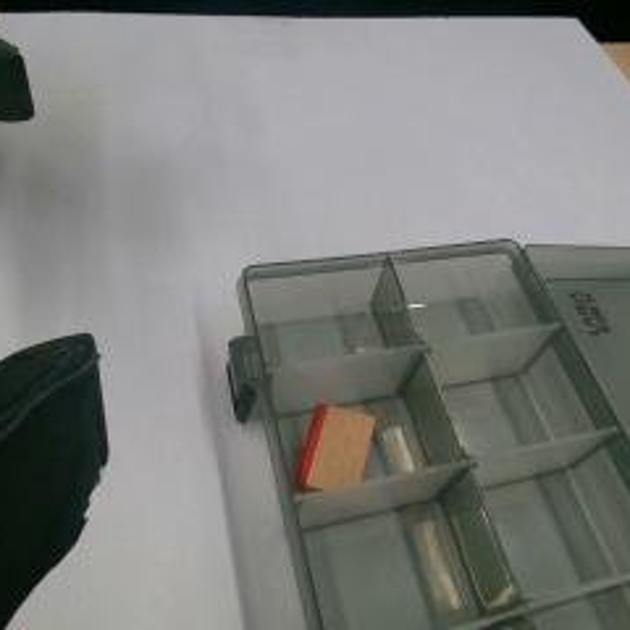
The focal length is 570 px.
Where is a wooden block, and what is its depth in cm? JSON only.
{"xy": [334, 452], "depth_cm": 22.2}
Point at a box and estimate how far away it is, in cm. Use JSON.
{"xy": [497, 345], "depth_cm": 24.2}
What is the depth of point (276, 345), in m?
0.27
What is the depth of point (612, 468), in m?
0.24
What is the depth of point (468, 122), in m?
0.39
